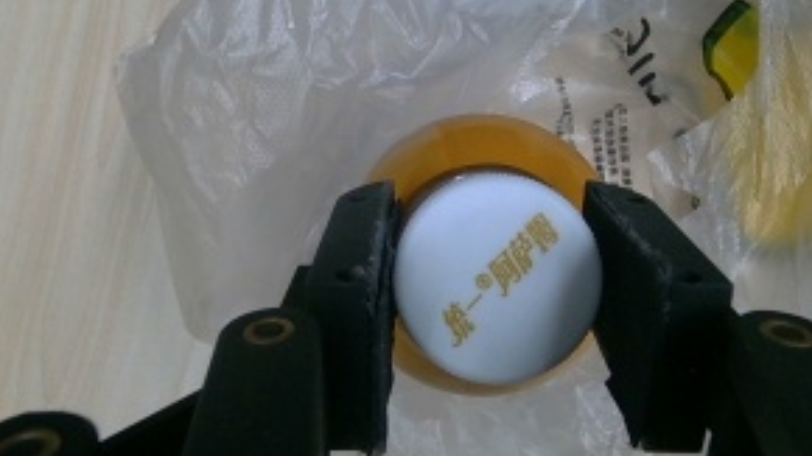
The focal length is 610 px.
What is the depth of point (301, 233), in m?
0.17
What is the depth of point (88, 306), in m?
0.25
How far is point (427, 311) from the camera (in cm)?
7.0
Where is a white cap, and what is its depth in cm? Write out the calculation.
Pixel: (497, 255)
Edges: (498, 174), (498, 381)
Apparent size = 381 - 174 = 207 px
Physical size: about 2.4 cm
Depth = focal length * physical size / apparent size = 610 * 2.4 / 207 = 7.1 cm
